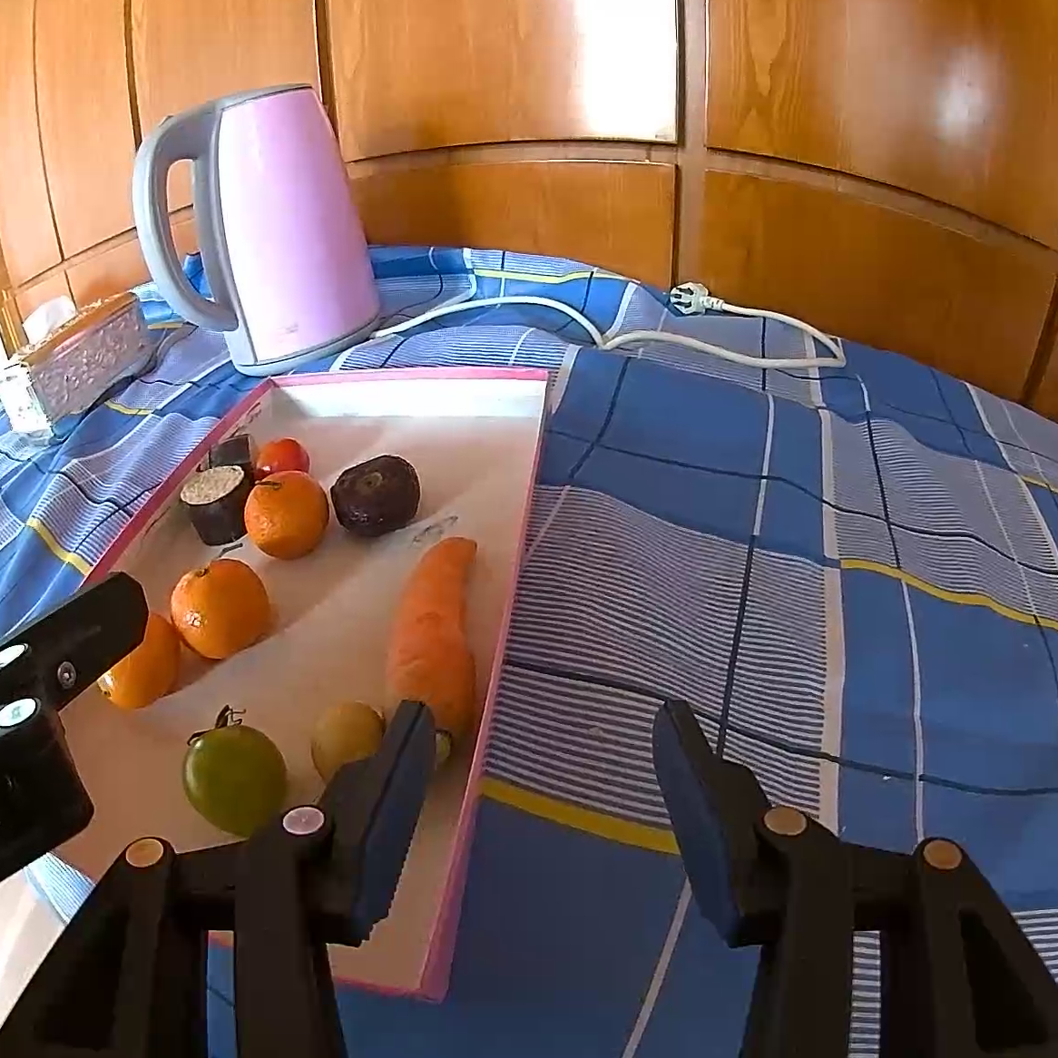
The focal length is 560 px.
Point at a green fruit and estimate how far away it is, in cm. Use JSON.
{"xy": [234, 771], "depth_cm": 13.3}
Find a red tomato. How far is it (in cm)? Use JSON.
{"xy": [284, 452], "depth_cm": 26.0}
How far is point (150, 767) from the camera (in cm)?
15.7
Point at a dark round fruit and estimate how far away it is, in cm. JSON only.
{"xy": [375, 497], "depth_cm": 23.5}
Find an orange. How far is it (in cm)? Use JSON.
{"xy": [219, 603], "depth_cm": 17.9}
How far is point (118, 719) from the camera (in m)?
0.169
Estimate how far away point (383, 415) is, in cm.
32.6
